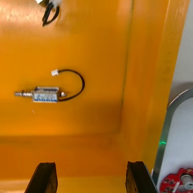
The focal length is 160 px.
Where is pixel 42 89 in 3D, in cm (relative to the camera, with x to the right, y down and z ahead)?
(-6.5, -0.8, 18.5)

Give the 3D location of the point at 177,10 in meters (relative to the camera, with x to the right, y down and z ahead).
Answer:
(0.056, -0.059, 0.107)

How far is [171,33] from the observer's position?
113 millimetres

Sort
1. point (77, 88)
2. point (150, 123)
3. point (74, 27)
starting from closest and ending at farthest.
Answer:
point (150, 123) → point (74, 27) → point (77, 88)

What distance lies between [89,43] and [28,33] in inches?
2.56

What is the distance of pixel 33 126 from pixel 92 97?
3.46 inches

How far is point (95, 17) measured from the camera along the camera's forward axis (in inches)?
6.43

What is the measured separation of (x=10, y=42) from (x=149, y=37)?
0.141 meters

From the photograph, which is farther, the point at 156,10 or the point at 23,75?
the point at 23,75

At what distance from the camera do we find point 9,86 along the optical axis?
0.184 m

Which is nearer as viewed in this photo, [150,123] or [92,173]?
[150,123]

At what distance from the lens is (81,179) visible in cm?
16.3

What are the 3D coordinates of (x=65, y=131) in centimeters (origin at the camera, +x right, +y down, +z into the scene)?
(-4.3, 4.8, 21.6)

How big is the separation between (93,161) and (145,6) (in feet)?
0.549

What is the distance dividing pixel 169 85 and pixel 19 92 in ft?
0.530

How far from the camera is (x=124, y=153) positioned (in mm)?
193

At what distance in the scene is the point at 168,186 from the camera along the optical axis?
0.271m

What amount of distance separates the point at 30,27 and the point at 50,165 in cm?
13.7

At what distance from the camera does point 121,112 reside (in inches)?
8.34

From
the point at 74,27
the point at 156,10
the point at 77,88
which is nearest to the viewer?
the point at 156,10

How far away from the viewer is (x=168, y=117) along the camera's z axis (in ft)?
0.626

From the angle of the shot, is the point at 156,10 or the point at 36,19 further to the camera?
the point at 36,19

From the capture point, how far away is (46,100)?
18.3 centimetres
